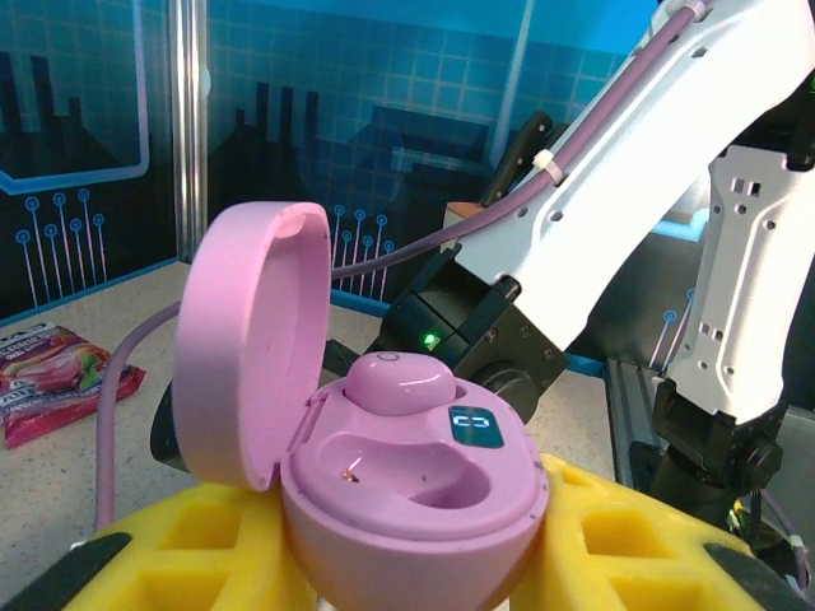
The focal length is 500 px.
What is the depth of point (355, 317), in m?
0.745
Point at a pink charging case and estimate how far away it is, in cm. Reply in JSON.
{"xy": [414, 480], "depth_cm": 7.3}
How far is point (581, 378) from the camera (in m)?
0.671
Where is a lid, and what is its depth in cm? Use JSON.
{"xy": [264, 353], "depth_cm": 7.3}
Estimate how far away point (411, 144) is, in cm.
72.8
